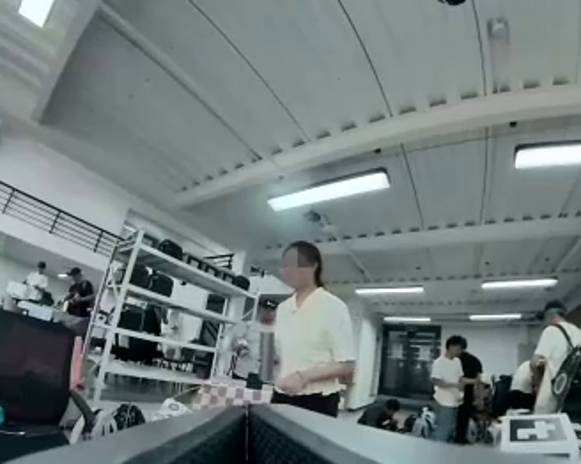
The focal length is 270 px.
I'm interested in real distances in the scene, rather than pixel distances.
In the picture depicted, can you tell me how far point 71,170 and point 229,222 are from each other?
19.406ft

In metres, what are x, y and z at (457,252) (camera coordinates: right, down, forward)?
(2.552, 0.248, 3.854)

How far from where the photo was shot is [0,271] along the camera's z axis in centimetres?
490.2

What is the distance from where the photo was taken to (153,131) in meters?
2.399

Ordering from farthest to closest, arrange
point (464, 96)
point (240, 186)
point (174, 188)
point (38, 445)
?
point (174, 188) > point (240, 186) > point (464, 96) > point (38, 445)

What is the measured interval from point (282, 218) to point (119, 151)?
2253mm

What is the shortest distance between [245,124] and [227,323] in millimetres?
2536

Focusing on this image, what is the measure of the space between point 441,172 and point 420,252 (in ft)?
5.967

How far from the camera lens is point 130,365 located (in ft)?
7.338

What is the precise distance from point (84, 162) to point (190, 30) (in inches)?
72.69

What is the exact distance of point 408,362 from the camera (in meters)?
6.093

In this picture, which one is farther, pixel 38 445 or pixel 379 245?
pixel 379 245

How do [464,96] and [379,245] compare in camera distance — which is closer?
[464,96]

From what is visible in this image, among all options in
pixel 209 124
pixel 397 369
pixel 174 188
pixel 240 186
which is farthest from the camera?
pixel 397 369

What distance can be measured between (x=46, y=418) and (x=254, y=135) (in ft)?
8.434

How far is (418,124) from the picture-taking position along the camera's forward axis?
192.7 centimetres

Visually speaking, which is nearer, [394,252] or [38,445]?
[38,445]

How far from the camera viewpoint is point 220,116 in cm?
221.9

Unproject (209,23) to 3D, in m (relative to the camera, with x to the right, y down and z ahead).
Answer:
(-0.463, -1.380, 1.499)

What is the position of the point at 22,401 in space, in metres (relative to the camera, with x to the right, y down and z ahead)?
(-1.229, 0.763, 0.699)

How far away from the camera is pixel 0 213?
14.831 ft

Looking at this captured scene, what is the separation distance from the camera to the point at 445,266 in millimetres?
4354

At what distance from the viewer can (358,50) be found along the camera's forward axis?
162.9 centimetres
